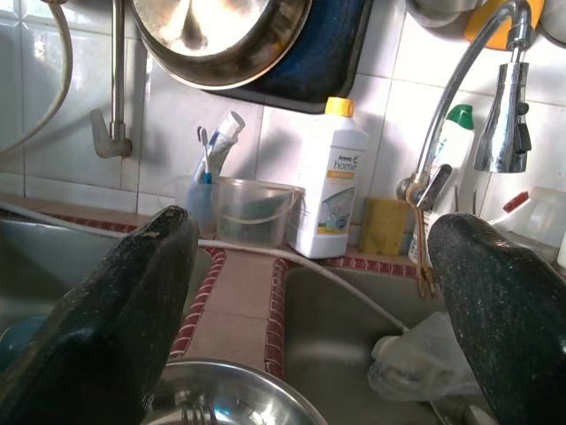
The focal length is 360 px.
The longest visible dimension of the white bottle near (334,146) is 22 centimeters.
The picture puts the white bottle near (334,146) at a depth of 47 centimeters.
Width-wise, the white bottle near (334,146) comes in at 8 centimeters.
Seen from the camera, the yellow sponge near (480,15) lies at a depth of 50 centimeters.
